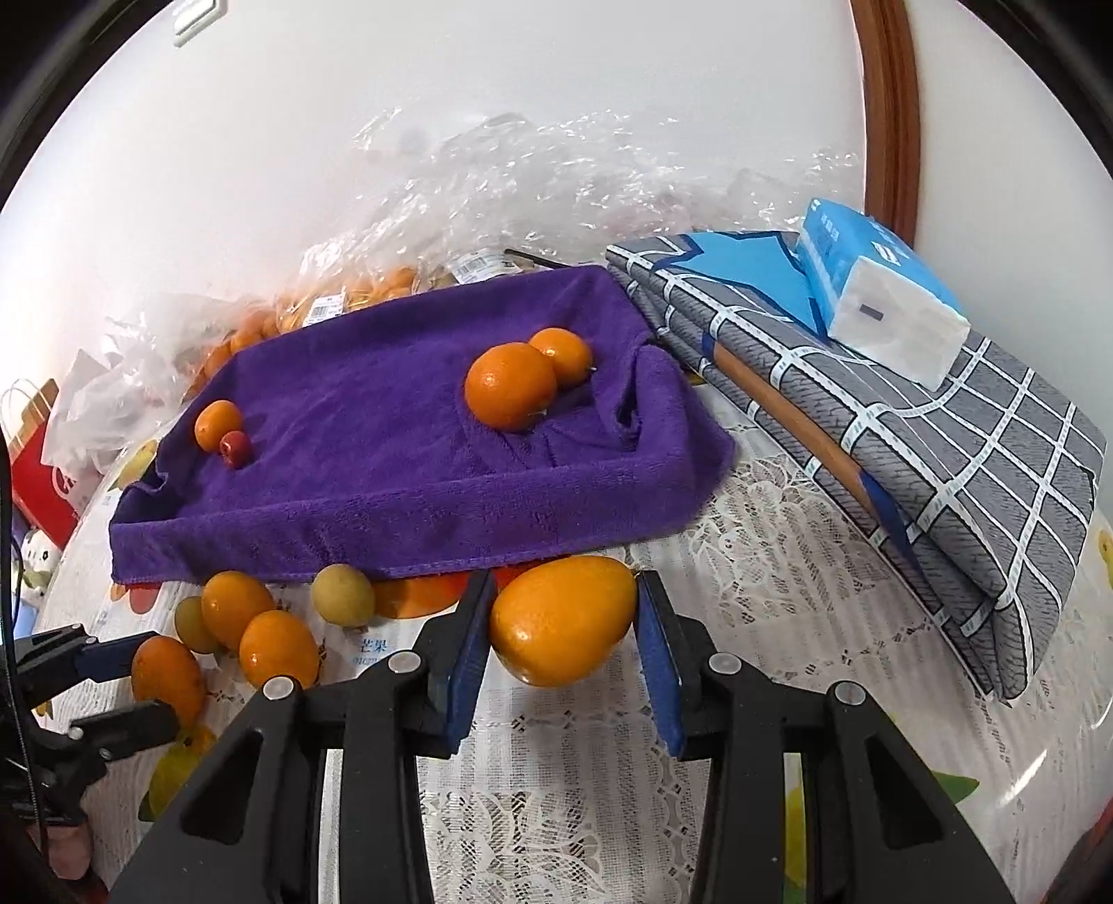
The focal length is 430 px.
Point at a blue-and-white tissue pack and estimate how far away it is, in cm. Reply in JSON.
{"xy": [881, 307], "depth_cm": 16.9}
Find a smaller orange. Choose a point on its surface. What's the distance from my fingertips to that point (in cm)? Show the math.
Where the fingertips would meet: at (568, 591), depth ≈ 12.9 cm
Smaller orange: at (564, 355), depth ≈ 20.8 cm
Ahead = object depth - fingertip depth = 20.8 - 12.9 = 7.9 cm
Right of the fingertips ≈ -0.1 cm
Down from the fingertips ≈ -9.5 cm
Straight-line distance = sqrt(ahead^2 + right^2 + down^2) = sqrt(7.9^2 + (-0.1)^2 + (-9.5)^2) = 12.4 cm
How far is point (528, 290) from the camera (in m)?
0.279
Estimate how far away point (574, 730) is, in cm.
11.2
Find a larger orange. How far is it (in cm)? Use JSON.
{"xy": [510, 383], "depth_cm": 18.3}
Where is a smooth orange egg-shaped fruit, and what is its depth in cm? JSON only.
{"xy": [564, 619], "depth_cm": 9.8}
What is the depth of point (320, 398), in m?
0.263
